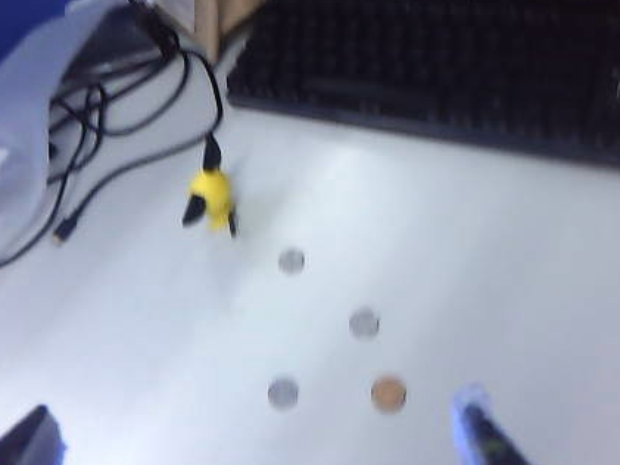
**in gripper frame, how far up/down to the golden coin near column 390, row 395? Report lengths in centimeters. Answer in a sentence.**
The gripper's vertical error to the golden coin near column 390, row 395, expressed in its own frame, is 24.6 centimeters down.

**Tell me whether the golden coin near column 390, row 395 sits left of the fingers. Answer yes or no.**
no

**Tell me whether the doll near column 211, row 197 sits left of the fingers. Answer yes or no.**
yes

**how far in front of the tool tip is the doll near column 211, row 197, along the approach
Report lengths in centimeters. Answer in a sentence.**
For the fingertips to be even with the doll near column 211, row 197, the arm must advance 31.4 centimeters.

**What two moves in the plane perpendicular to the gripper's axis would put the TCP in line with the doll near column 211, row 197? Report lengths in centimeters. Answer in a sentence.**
To center the doll near column 211, row 197 on the tool axis, the gripper moves 7.3 centimeters left and 18.6 centimeters down.

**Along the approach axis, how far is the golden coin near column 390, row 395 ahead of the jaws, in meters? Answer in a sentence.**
For the fingertips to be even with the golden coin near column 390, row 395, the arm must advance 0.201 meters.

